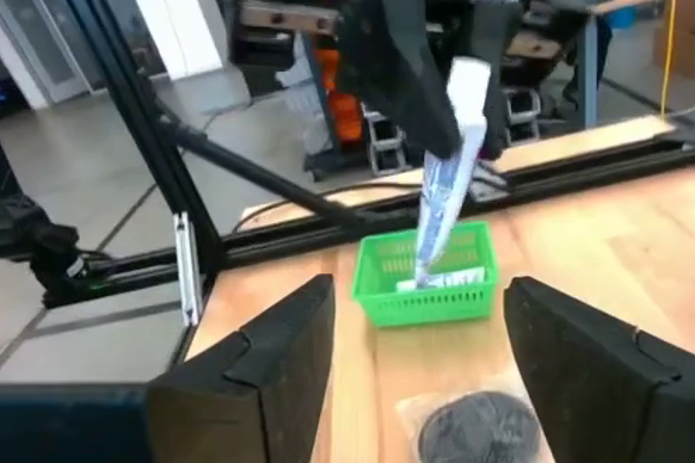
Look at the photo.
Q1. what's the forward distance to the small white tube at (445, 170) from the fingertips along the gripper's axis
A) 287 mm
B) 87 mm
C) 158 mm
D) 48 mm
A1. B

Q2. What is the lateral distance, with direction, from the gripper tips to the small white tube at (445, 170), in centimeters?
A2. 1.9 cm to the right

